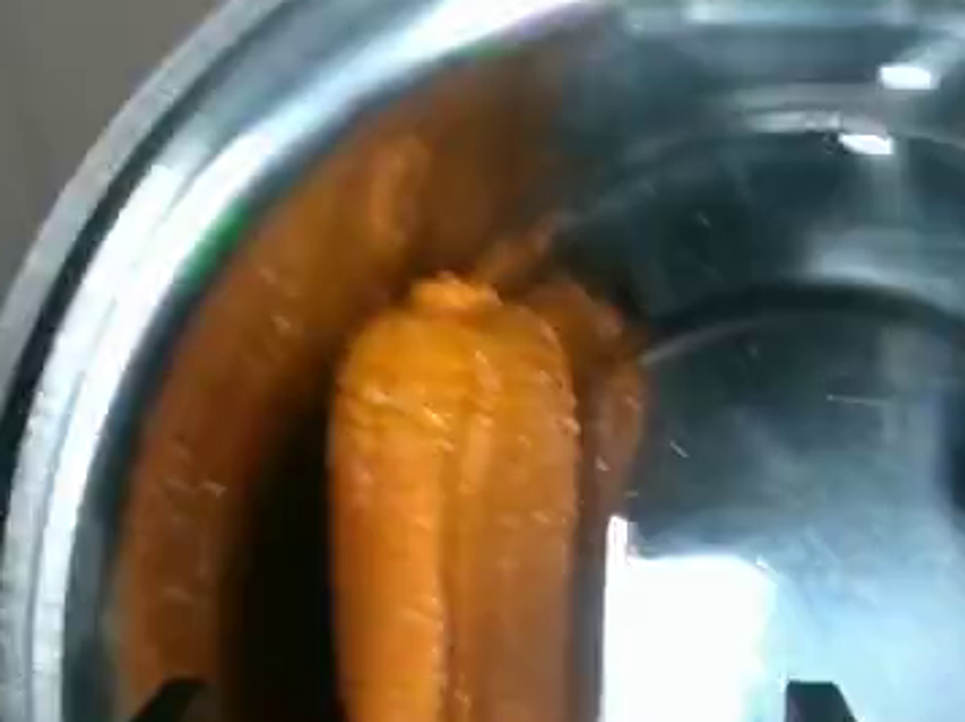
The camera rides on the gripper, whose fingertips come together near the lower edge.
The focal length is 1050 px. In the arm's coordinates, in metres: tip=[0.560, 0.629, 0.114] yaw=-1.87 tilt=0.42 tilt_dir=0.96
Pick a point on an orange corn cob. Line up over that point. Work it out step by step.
Orange corn cob: at (452, 571)
Going straight down, the gripper lands at: (672, 582)
Offset right in the picture ≈ -0.024 m
Offset up in the picture ≈ 0.011 m
Picture right, in the arm's axes = (cos(yaw), sin(yaw)) = (cos(-1.87), sin(-1.87)) = (-0.295, -0.956)
Picture up, in the arm's axes = (-sin(yaw), cos(yaw)) = (0.956, -0.295)
Move = offset right × picture right + offset up × picture up = -0.024 × (-0.295, -0.956) + 0.011 × (0.956, -0.295) = (0.018, 0.020) m
Goal = tip + move = (0.560, 0.629) + (0.018, 0.020) = (0.578, 0.649) m
Length of the move = √(0.018² + 0.020²) = 0.027 m
Lined up before the move (within 0.02 m)? 0.027 ≥ 0.02, so no
